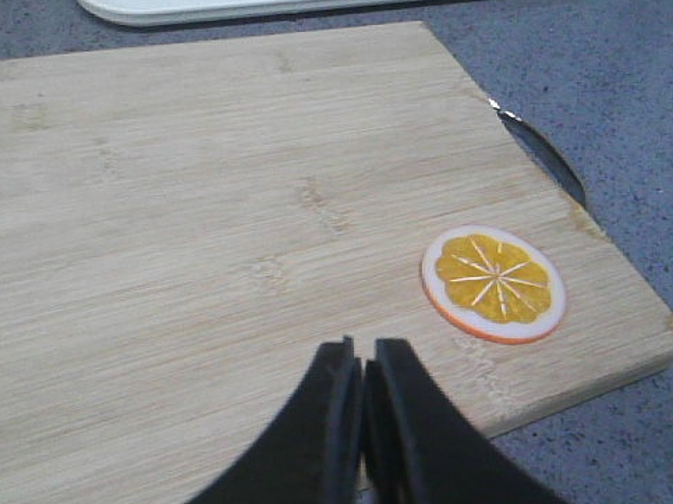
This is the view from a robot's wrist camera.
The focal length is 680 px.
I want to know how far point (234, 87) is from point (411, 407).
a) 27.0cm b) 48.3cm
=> a)
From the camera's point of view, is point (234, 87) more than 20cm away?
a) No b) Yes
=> b)
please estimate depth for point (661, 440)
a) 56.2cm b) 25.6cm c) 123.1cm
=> b)
